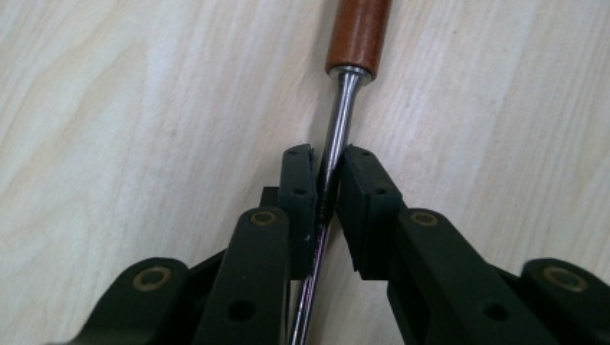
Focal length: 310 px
Q: depth check: pixel (484, 186) vs pixel (235, 272), which is farther
A: pixel (484, 186)
Q: Distance of pixel (438, 61) from the lens? [inches]
A: 5
Q: whether pixel (199, 209) is farther from the viewer than pixel (399, 311)
A: yes
